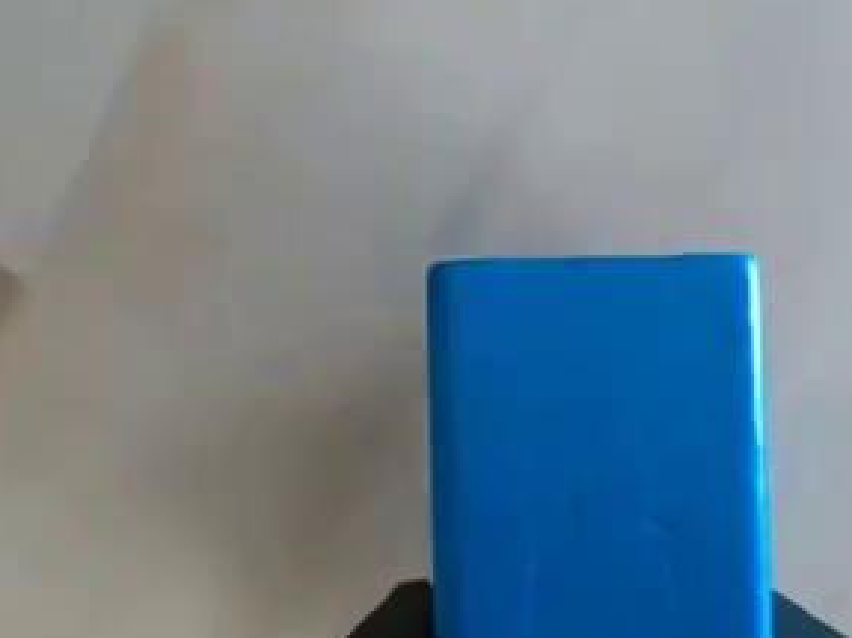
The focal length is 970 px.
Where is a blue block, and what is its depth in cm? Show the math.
Location: (598, 425)
Edges: (438, 606), (771, 597)
Apparent size = sqrt((771 - 438)^2 + (606 - 597)^2) = 333 px
Real size: about 2.9 cm
Depth = focal length * real size / apparent size = 970 * 2.9 / 333 = 8.4 cm
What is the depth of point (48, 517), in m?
0.12
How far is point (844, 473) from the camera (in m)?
0.13
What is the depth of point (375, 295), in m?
0.12
